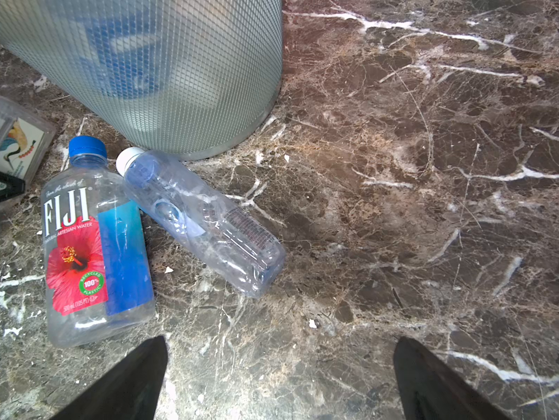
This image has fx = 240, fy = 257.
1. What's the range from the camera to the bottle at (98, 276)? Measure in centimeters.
Approximately 17.7 cm.
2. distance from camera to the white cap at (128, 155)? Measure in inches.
It's 8.9 in away.
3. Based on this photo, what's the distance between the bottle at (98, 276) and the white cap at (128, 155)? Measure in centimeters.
Around 10.8 cm.
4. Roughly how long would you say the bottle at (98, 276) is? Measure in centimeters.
My estimate is 17.9 cm.
